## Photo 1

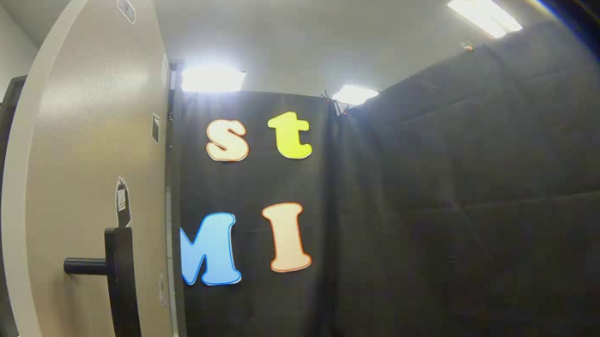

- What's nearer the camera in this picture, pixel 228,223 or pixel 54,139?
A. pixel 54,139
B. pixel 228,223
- A
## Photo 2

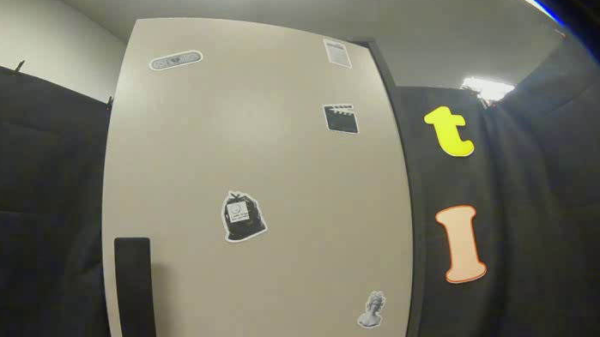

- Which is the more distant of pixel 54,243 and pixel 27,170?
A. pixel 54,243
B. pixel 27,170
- B
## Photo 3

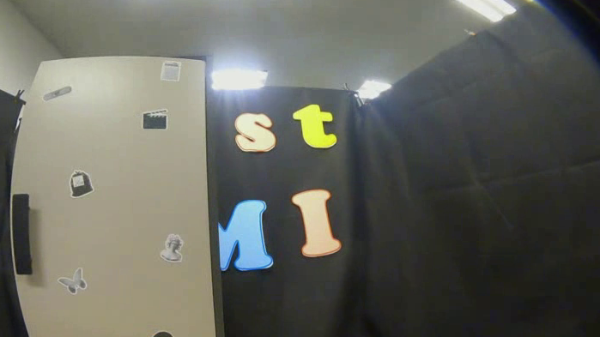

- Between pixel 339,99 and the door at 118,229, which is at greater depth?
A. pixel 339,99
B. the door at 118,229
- A
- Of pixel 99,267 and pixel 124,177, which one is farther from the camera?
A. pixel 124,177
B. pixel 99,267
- A
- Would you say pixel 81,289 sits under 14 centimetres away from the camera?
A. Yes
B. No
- B
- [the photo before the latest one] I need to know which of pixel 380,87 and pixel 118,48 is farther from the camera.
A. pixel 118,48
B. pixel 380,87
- A
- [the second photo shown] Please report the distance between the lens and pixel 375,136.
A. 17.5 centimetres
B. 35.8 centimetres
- B
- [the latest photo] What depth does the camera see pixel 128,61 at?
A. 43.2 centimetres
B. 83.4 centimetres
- A
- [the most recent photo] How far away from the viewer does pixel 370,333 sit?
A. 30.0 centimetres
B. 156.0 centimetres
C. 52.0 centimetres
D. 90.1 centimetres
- D
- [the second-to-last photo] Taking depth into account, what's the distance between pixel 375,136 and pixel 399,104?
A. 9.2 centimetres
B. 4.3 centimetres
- A
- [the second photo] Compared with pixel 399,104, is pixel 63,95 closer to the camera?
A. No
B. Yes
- A
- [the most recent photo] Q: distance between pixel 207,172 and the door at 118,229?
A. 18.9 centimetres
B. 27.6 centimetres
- A
